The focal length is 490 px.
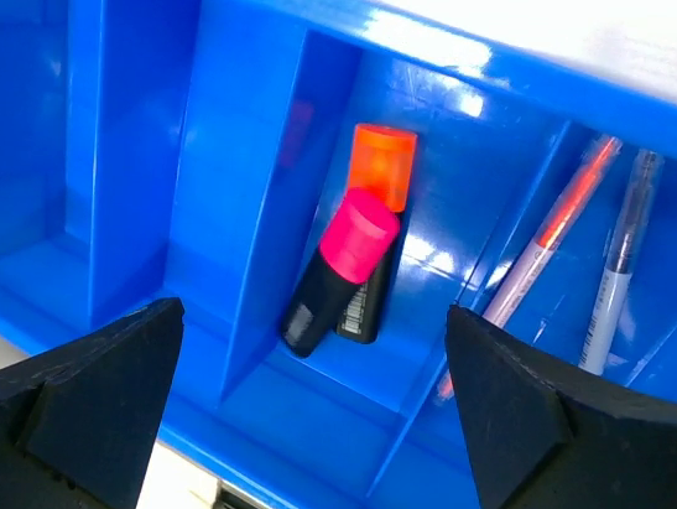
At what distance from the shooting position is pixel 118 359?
10.6cm

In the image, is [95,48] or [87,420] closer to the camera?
[87,420]

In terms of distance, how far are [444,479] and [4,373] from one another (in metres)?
0.210

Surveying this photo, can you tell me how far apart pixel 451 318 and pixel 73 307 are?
21.5 cm

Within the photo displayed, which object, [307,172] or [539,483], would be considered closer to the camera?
[539,483]

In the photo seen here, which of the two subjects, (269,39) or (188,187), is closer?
(269,39)

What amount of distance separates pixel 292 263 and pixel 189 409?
0.085m

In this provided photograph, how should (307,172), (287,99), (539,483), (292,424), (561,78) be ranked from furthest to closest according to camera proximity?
(292,424), (307,172), (287,99), (561,78), (539,483)

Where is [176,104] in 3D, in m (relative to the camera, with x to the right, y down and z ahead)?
(-0.080, -0.074, 0.237)

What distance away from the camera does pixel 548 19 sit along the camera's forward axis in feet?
0.586

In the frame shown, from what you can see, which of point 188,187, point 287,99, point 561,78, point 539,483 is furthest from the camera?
point 188,187

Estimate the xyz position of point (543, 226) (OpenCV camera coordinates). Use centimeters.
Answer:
(8.2, -1.1, 19.6)

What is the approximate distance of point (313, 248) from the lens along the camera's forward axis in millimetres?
245

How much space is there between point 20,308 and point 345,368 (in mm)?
176

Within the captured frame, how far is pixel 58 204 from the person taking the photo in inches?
11.84

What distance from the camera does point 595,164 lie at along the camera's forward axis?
0.180 m

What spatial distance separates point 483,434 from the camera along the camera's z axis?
111mm

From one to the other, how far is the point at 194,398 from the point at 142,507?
24.6 centimetres

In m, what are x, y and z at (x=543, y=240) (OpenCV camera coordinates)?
(0.082, -0.005, 0.196)

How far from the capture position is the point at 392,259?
225 millimetres

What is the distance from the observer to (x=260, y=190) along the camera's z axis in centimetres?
24.6

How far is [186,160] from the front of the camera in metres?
0.257

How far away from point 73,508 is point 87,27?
9.75 inches
